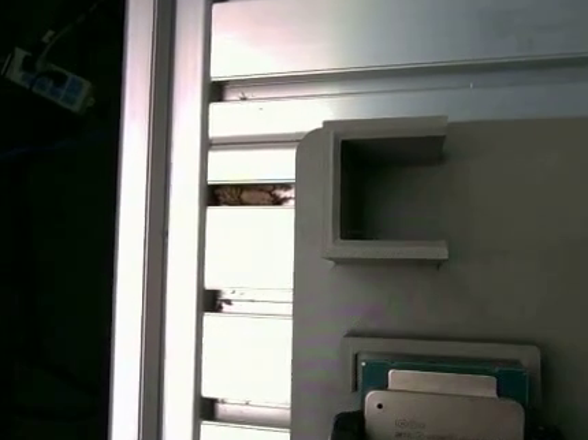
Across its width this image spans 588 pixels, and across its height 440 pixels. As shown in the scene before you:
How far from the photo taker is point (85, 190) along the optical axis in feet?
3.30

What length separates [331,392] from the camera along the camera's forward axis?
171mm

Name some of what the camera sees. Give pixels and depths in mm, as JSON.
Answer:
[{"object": "grey fixture plate", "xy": [580, 243], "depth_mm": 160}]

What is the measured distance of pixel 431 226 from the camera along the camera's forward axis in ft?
0.56

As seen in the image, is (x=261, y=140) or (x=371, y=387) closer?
(x=371, y=387)

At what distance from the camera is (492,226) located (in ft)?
0.55

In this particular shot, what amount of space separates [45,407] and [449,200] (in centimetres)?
101.5

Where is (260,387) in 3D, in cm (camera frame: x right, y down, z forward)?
(-1.1, 5.7, 18.1)

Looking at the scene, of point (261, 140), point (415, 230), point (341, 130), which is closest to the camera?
point (341, 130)

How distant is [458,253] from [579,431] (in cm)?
5.8

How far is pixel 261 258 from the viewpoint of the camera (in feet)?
0.61

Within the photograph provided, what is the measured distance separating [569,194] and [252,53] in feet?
0.37

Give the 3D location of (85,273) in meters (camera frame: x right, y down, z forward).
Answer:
(-0.391, 0.101, 0.987)

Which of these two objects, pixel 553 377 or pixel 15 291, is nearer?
pixel 553 377

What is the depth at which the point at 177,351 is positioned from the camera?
0.19 metres

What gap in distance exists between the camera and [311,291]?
0.583 ft

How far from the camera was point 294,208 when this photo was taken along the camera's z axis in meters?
0.18

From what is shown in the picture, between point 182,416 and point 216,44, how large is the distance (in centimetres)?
13.5
